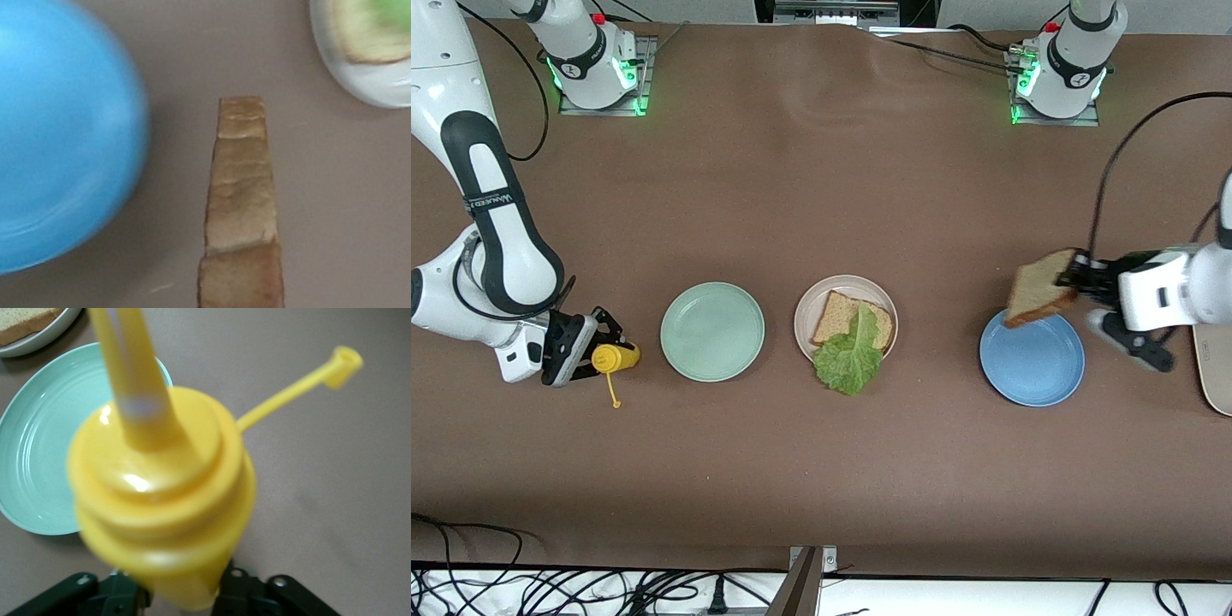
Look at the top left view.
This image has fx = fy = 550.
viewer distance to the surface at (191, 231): 473mm
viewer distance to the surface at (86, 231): 420mm
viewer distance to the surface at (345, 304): 554mm
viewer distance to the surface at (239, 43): 446mm
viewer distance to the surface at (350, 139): 506mm
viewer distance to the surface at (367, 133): 511mm
